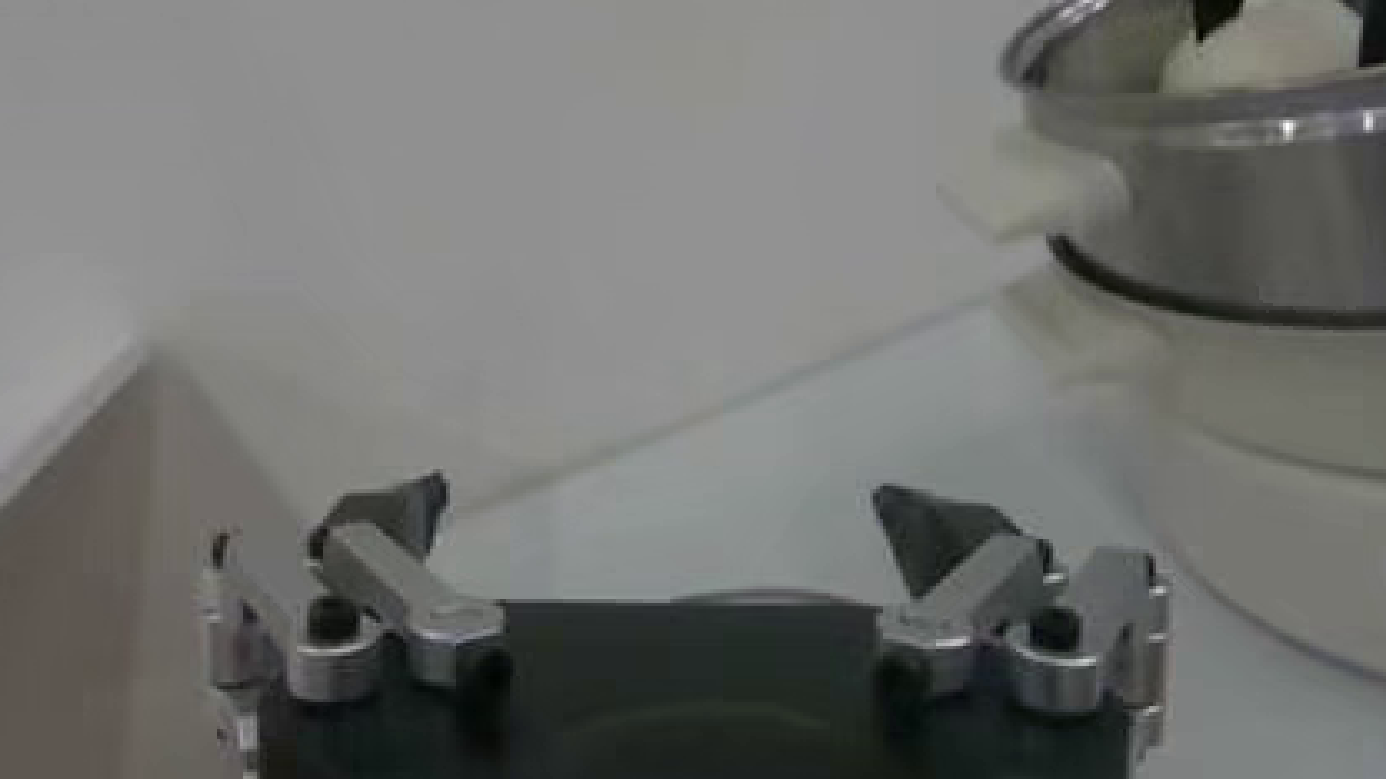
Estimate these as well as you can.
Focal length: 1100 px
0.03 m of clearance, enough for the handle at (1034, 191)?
Nope.
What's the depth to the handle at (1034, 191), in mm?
Approx. 373 mm.
